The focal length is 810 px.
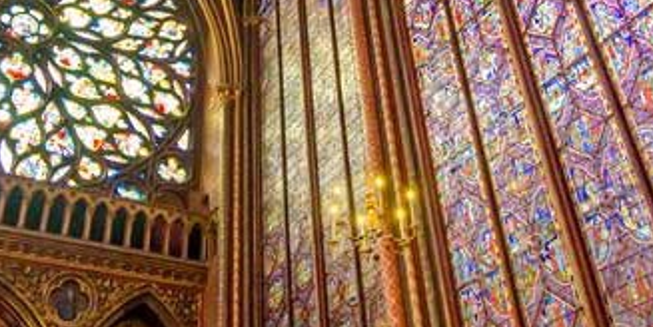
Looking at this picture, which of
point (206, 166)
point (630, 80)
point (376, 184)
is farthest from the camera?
point (206, 166)

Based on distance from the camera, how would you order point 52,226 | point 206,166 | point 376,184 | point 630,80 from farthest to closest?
point 206,166, point 52,226, point 376,184, point 630,80

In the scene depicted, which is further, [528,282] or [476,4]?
[476,4]

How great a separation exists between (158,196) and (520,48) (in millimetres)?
6972

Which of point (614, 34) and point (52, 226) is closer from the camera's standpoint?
point (614, 34)

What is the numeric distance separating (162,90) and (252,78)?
172 cm

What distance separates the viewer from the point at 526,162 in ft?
23.7

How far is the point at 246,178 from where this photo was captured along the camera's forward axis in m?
12.0

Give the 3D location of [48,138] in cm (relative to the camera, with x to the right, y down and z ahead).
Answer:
(-420, -39, 1206)

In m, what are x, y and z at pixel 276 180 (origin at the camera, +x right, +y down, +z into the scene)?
(-0.72, 0.23, 11.67)

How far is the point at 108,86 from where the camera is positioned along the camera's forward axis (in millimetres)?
13160

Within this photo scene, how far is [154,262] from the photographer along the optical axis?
11.7 metres

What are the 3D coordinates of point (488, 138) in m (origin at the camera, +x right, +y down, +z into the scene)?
(1.53, -0.25, 7.74)

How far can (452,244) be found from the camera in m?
7.86

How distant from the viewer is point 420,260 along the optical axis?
7873 mm

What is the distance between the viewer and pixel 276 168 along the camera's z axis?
11772 mm

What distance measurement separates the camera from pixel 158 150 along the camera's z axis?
43.0ft

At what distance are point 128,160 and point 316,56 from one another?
3.50 meters

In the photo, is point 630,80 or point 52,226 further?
point 52,226

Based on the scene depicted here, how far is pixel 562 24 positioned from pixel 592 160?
52.4 inches

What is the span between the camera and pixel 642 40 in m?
6.41

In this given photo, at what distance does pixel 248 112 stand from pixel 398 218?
5.35 m

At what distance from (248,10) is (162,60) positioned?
1761mm
